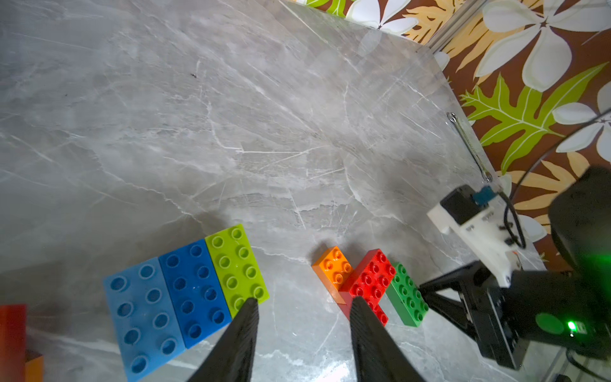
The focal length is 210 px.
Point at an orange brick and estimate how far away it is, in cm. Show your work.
Position in the image: (332, 267)
Edges: (324, 285), (351, 266)
Size in the image = sqrt((351 - 324)**2 + (285 - 266)**2) = 33 px
True size ~ 3.6 cm
Depth = focal length * true size / size in the image = 210 * 3.6 / 33 = 22.9 cm
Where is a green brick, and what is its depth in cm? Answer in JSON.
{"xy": [236, 267], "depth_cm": 17.4}
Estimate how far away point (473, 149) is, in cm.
51.6
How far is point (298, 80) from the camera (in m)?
0.342
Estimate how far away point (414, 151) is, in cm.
41.3
